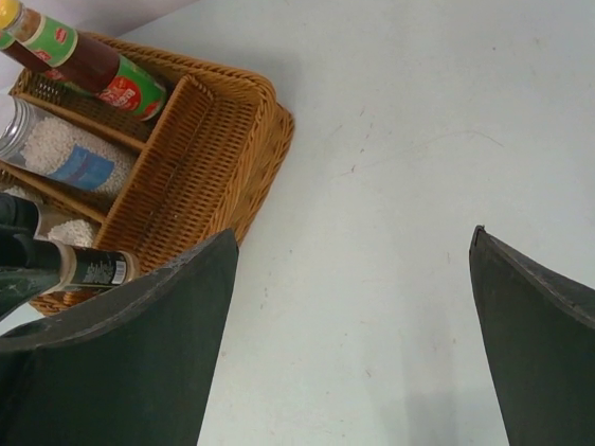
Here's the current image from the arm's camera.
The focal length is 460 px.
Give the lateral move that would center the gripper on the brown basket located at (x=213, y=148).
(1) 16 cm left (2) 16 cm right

(1) 16 cm left

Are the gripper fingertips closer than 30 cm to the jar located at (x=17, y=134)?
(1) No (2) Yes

(1) No

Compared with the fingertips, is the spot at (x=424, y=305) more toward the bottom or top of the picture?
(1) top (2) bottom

(2) bottom

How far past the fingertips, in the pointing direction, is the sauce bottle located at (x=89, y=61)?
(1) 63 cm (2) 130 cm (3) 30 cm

(3) 30 cm

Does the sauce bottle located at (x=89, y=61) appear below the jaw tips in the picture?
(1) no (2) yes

(1) no

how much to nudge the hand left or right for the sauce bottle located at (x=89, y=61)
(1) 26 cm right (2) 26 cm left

(2) 26 cm left

